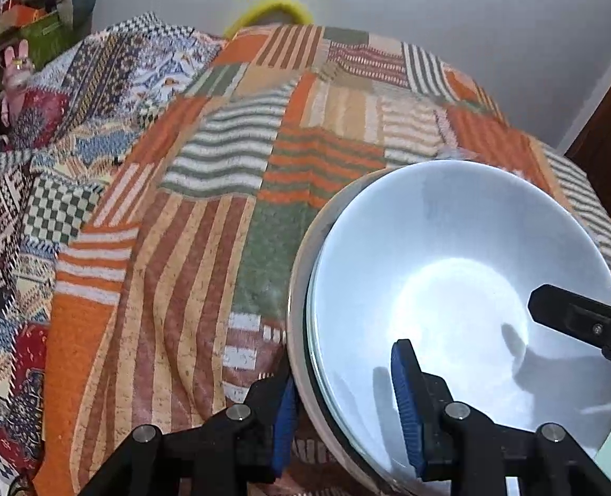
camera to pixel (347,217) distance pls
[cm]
11.5 cm.

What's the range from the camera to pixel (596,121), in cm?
141.1 cm.

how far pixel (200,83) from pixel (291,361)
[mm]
563 mm.

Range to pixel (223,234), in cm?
23.6 cm.

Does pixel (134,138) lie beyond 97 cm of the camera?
No.

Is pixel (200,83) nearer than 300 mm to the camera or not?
No.

